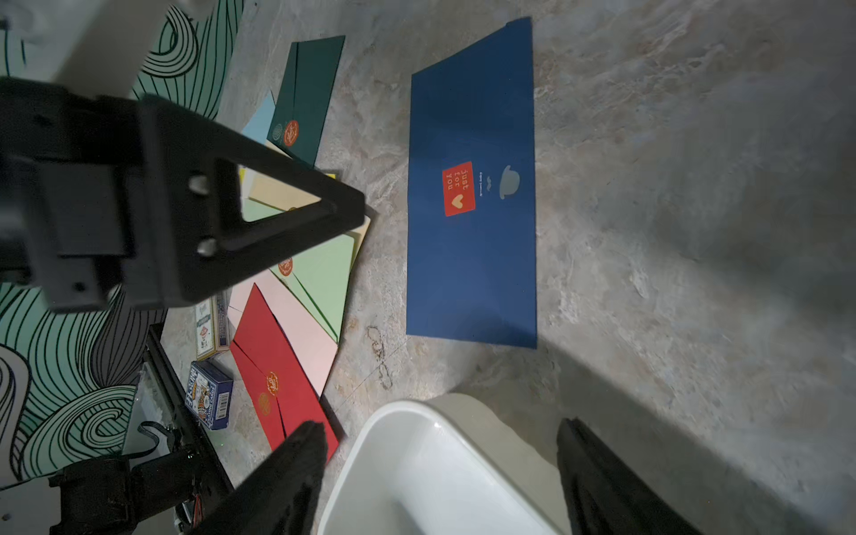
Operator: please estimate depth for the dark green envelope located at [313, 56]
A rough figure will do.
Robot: 35 centimetres
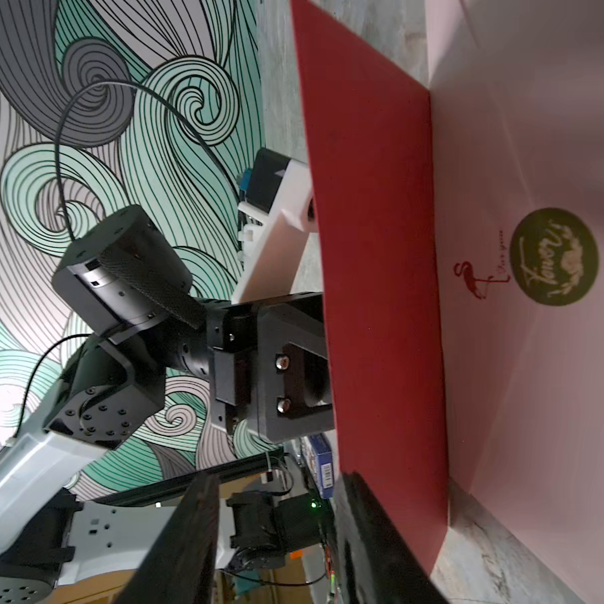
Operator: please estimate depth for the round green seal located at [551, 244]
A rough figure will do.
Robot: 11 centimetres
